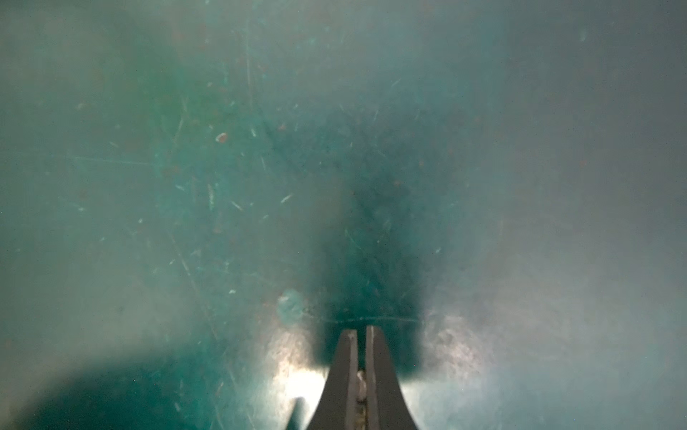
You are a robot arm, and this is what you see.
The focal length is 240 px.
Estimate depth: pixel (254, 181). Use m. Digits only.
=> 0.104
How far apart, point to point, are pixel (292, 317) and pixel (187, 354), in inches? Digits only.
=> 2.0
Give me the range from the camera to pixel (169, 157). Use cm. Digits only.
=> 10.6
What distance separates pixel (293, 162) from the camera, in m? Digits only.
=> 0.103
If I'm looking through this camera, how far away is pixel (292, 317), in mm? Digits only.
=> 104
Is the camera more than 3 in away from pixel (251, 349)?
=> Yes
